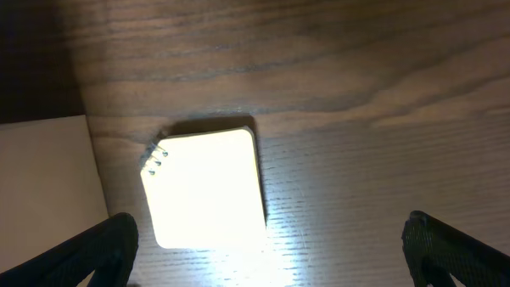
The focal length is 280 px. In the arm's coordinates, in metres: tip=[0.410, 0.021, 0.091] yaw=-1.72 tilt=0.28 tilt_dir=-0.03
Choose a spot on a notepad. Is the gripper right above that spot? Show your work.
Notepad: pixel (198, 173)
Spot straight below the gripper: (272, 160)
Error right in the picture ≈ -0.049 m
Error up in the picture ≈ -0.005 m
Picture right, in the arm's axes = (cos(yaw), sin(yaw)) = (cos(-1.72), sin(-1.72)) = (-0.149, -0.989)
Picture up, in the arm's axes = (-sin(yaw), cos(yaw)) = (0.989, -0.149)
Move = error right · picture right + error up · picture up = -0.049 · (-0.149, -0.989) + (-0.005) · (0.989, -0.149) = (0.002, 0.049) m
Target = tip + move = (0.410, 0.021) + (0.002, 0.049) = (0.412, 0.070) m
Distance to move = √(0.002² + 0.049²) = 0.049 m
Lined up (within 0.02 m)? 0.049 ≥ 0.02, so no
